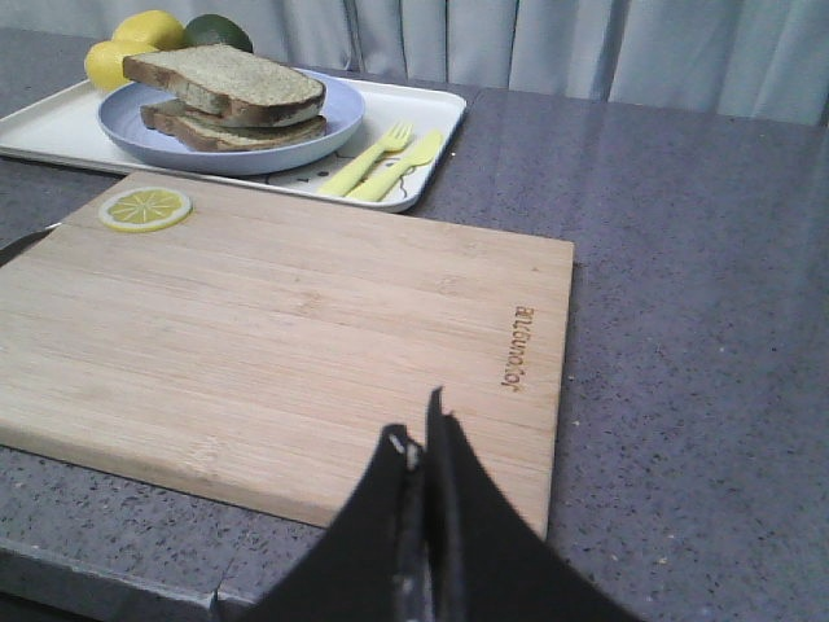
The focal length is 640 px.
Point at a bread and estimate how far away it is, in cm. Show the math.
Position in the image: (235, 84)
Edges: (135, 54), (315, 116)
Span in the image = sqrt((315 - 135)^2 + (116 - 54)^2) = 190 px
Physical span ≈ 15.7 cm
Depth = focal length * physical span / span in the image = 640 * 15.7 / 190 = 52.9 cm
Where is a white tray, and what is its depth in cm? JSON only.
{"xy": [56, 130], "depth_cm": 58.2}
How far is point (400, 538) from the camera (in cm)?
7.8
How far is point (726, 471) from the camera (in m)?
0.30
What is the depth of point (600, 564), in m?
0.26
